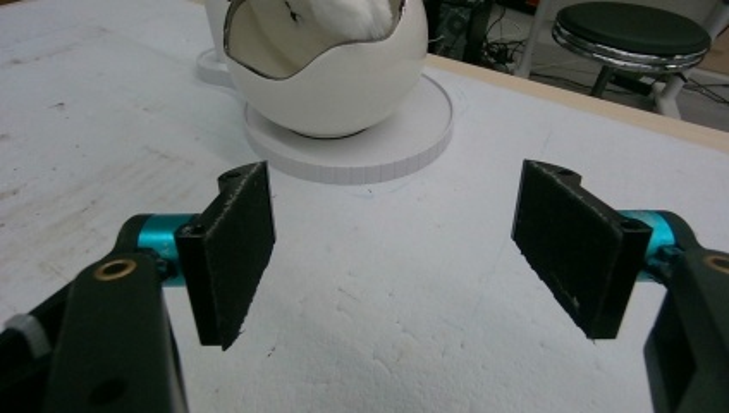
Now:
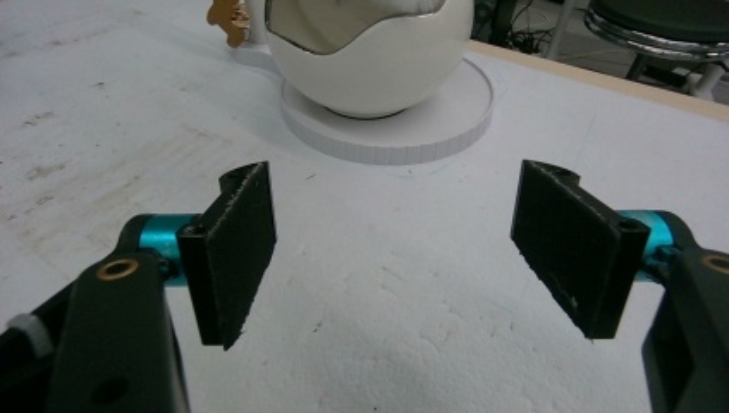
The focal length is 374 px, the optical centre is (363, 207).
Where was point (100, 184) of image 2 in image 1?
[55, 210]
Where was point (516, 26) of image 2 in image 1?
[491, 37]
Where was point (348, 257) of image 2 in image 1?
[305, 279]
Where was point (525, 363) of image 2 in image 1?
[474, 381]
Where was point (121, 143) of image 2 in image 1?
[79, 166]
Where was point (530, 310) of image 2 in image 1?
[481, 327]
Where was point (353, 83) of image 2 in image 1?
[309, 106]
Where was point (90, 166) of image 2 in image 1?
[45, 190]
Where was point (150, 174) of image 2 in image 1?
[108, 198]
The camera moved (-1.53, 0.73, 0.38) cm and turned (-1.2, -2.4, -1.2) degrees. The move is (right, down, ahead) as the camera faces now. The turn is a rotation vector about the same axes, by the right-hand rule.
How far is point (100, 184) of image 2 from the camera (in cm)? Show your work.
In image 1: (55, 210)
Lens distortion: small
With the camera's turn undone = (55, 210) rotated by (1.2, 2.4, 1.2) degrees = (80, 196)
Shift in x = 80 - 100 = -20 px
Pixels from centre = 80 - 363 = -283 px
Depth = (focal length * move right - pixels from centre * move ahead) / shift = (374 * (-1.53) - (-283) * 0.38) / (-20) = (-572.22 - (-107.54)) / (-20) = -464.68 / (-20) = 23.2 cm
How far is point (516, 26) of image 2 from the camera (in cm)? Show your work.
In image 1: (491, 37)
Lens distortion: small
With the camera's turn undone = (491, 37) rotated by (1.2, 2.4, 1.2) degrees = (514, 28)
Shift in x = 514 - 516 = -2 px, too small to triangulate
Depth ~ 199.8 cm
